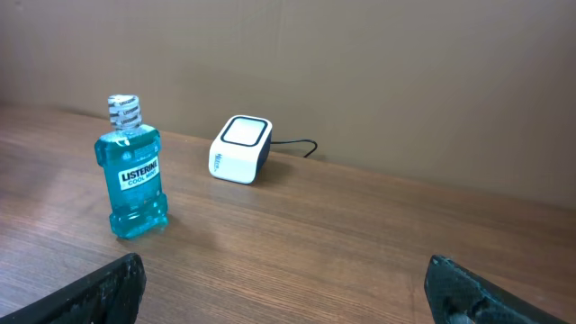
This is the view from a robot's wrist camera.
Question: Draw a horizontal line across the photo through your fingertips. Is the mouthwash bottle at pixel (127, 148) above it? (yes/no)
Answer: Yes.

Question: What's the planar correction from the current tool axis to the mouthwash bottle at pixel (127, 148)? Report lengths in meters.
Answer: Left by 0.18m, down by 0.05m.

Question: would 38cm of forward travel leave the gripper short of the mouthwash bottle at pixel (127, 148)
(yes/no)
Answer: No.

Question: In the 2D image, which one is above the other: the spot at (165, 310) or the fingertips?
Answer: The fingertips.

